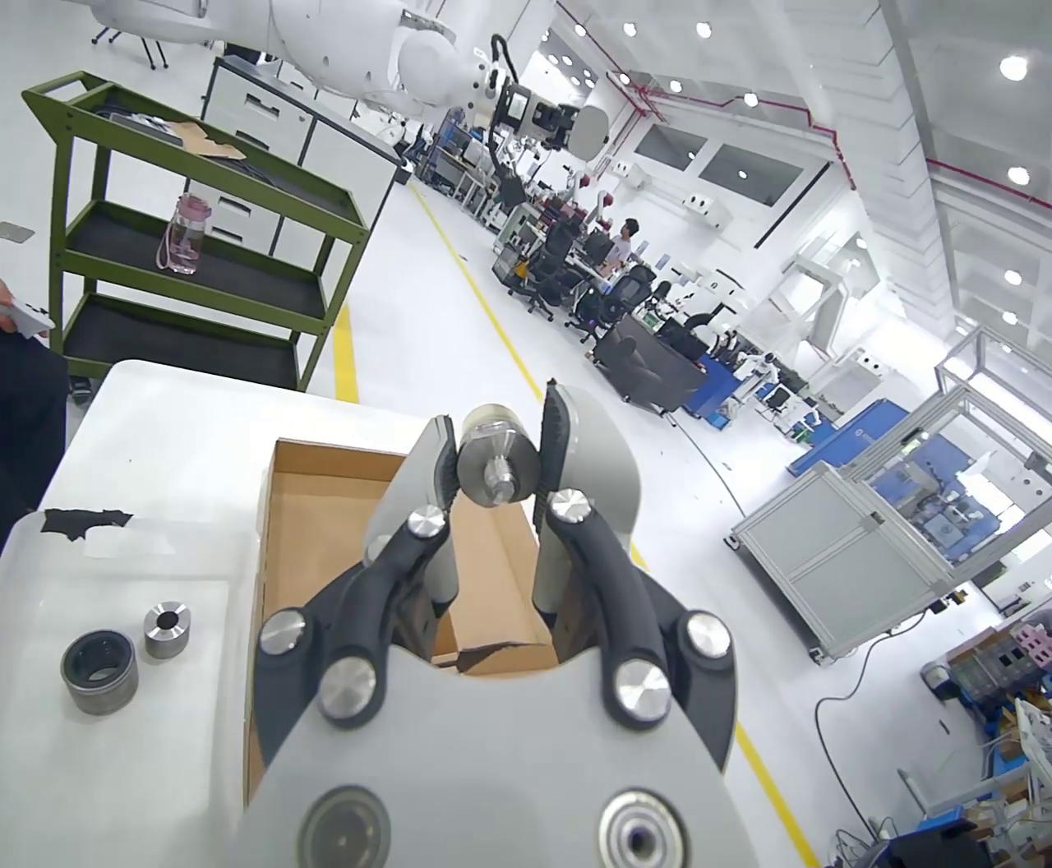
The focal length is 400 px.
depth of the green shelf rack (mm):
951
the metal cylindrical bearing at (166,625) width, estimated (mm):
38
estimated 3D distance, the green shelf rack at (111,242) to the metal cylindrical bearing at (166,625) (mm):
1148
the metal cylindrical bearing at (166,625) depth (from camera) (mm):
348
